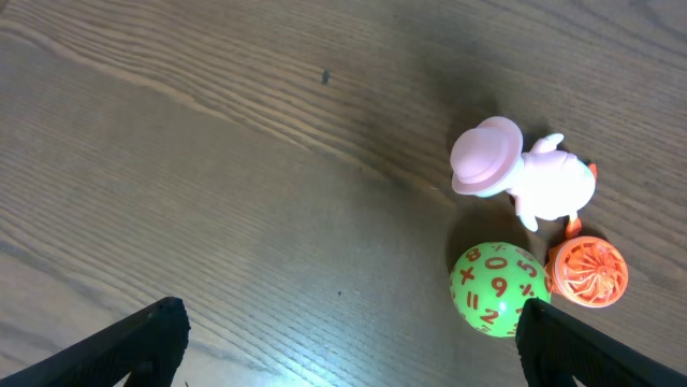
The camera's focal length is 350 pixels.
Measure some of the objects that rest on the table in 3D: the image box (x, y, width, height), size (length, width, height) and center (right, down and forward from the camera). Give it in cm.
1. pink toy figure: [450, 117, 146, 114]; [10.2, 7.1, 5.6]; [13.4, -1.4, 27.2] cm

